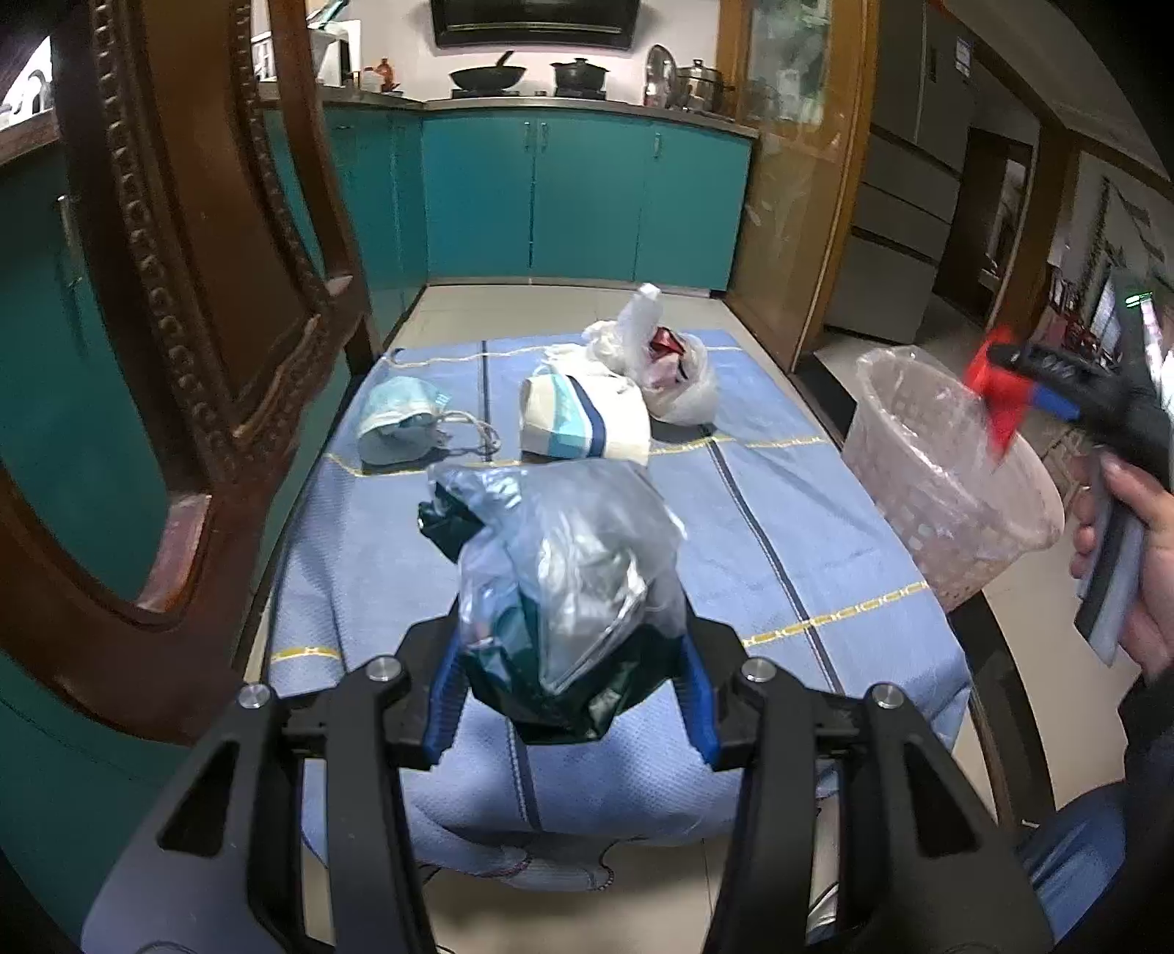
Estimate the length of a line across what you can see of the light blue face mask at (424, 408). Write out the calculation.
Physical span ≈ 5.1 cm
Endpoints: (421, 380), (429, 451)
Apparent span = √((429 − 421)² + (451 − 380)²) = 71 px
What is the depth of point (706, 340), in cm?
47.0
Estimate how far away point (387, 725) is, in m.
0.064
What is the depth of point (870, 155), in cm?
114.1
